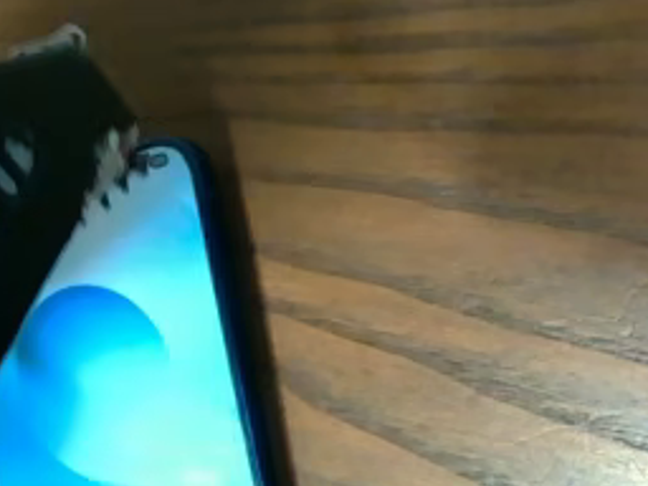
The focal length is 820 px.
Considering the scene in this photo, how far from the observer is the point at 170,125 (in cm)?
18.9

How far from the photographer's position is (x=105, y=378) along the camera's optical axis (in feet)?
0.647

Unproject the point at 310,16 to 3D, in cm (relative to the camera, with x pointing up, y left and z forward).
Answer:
(4.3, 0.3, 16.0)

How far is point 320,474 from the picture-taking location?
0.169 m

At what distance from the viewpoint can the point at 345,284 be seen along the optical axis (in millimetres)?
160

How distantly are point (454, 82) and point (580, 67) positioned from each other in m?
0.022

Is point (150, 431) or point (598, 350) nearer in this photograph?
point (598, 350)

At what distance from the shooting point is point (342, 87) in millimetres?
156

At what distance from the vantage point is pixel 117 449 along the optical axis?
0.647ft

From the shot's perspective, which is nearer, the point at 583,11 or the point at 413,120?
the point at 583,11

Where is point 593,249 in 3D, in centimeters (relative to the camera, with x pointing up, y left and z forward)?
(-0.1, -4.2, 12.8)

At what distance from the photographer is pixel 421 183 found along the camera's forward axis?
147 mm

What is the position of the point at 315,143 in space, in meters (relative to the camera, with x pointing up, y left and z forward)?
(0.019, 0.002, 0.162)

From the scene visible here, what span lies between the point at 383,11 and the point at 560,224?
5.0 cm

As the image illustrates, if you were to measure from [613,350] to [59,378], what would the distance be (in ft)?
0.458

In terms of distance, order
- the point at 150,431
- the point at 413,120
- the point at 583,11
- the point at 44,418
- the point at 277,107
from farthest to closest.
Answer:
the point at 44,418 → the point at 150,431 → the point at 277,107 → the point at 413,120 → the point at 583,11

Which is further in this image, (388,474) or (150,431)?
(150,431)

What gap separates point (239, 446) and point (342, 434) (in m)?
0.023

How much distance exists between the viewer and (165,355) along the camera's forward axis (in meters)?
0.183

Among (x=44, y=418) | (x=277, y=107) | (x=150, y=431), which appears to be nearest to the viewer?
(x=277, y=107)

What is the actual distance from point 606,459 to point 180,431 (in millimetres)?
94

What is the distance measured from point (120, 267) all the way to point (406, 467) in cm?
8.0

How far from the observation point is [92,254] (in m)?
0.195
